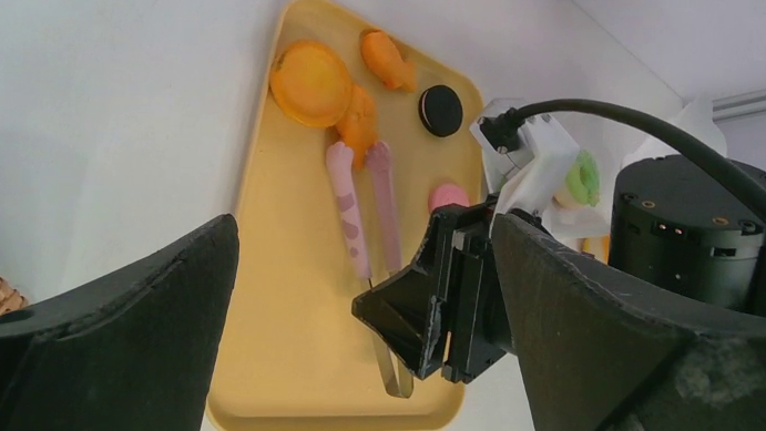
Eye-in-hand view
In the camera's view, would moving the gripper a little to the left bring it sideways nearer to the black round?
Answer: no
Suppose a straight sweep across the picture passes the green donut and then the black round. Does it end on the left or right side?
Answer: left
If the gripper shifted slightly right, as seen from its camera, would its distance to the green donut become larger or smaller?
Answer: smaller
